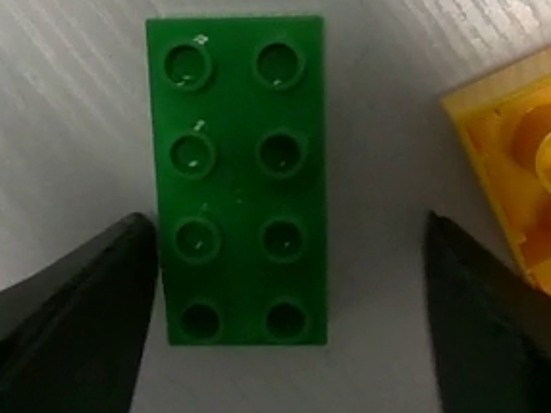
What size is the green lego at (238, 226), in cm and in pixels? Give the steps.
Physical span ~ 6.1 cm
Edges: (234, 19), (241, 345)
Apparent span = sqrt((241 - 234)**2 + (345 - 19)**2) = 326 px
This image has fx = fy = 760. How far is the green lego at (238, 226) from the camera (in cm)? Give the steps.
Distance = focal length * physical span / apparent span = 760 * 6.1 / 326 = 14.2 cm
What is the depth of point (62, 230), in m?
0.152
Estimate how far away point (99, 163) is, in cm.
14.8
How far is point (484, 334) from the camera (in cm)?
9.4
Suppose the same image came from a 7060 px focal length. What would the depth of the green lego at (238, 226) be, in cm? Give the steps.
Distance = focal length * physical span / apparent span = 7060 * 6.1 / 326 = 132.1 cm
